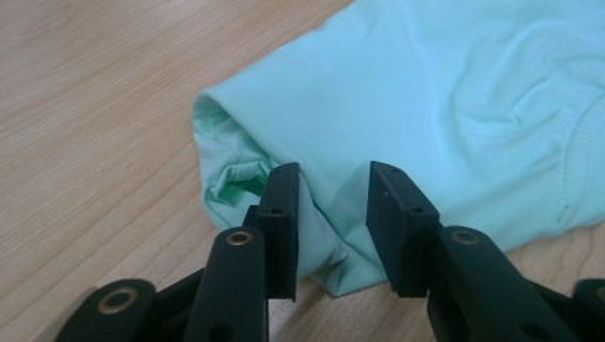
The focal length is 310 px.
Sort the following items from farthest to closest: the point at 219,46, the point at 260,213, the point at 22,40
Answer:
the point at 22,40 → the point at 219,46 → the point at 260,213

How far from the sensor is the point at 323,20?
16.6cm

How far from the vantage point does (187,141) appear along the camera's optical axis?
135 millimetres

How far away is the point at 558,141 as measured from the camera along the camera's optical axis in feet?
0.420

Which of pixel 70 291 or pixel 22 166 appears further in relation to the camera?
pixel 22 166

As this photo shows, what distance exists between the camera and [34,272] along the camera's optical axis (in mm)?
116

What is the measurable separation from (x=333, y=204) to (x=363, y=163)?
23mm

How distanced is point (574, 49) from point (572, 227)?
109 millimetres

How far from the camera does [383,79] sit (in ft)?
0.488

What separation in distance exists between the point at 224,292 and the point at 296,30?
146mm

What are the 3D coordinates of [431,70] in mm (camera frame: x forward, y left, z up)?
(151, -64, 49)

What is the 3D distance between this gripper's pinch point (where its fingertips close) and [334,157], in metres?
0.015

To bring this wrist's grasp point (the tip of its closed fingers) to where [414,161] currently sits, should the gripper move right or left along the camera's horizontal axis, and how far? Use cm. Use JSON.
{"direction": "right", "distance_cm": 3.3}

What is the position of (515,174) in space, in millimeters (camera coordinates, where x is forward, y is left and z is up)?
(117, -82, -2)

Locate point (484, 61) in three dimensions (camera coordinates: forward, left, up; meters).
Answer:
(0.154, -0.092, 0.055)

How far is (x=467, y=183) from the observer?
11.3cm

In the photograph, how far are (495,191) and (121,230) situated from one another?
0.142 m

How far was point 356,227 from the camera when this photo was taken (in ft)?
0.342

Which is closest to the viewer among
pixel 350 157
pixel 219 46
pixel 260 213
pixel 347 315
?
pixel 260 213

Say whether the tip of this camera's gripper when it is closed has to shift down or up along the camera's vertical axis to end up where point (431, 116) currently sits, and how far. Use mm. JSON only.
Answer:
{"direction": "up", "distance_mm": 31}

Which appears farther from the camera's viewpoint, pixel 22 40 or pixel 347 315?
pixel 22 40

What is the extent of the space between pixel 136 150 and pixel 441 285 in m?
0.131

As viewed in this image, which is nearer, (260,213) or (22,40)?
(260,213)

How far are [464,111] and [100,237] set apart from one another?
0.527ft

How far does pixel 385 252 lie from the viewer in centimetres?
8.5

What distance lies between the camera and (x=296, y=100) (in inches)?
5.47

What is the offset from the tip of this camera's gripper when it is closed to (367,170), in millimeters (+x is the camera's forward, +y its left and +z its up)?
(6, -15, 7)
